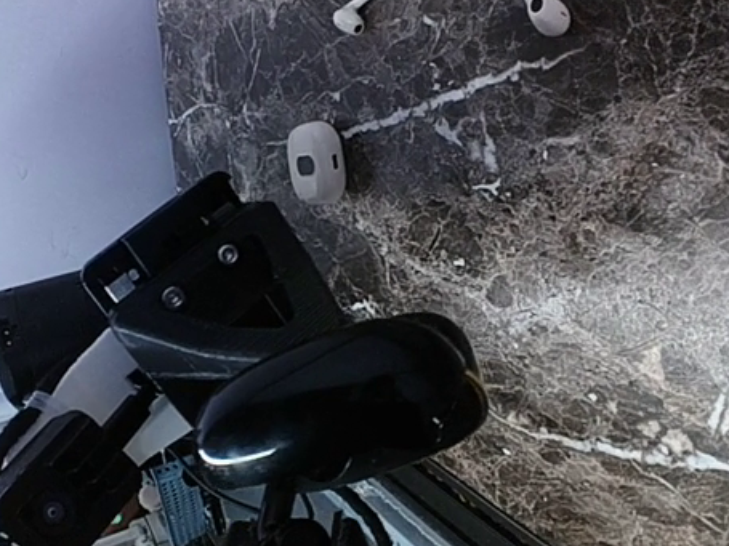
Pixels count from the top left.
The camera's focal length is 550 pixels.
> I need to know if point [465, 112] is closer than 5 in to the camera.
nope
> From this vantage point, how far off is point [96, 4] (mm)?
556 mm
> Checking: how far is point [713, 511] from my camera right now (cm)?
18.1 cm
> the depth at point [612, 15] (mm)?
175 mm
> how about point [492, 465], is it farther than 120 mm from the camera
yep
